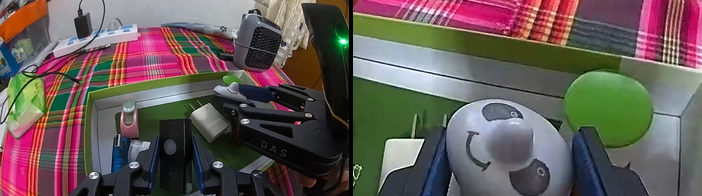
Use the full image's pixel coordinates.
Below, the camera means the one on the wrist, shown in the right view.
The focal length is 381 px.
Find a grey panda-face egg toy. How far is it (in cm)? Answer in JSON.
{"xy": [508, 165], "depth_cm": 10.1}
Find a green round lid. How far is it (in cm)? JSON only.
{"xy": [608, 107], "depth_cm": 13.1}
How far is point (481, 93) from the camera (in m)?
0.17
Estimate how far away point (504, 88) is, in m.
0.17
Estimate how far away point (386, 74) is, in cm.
18.1
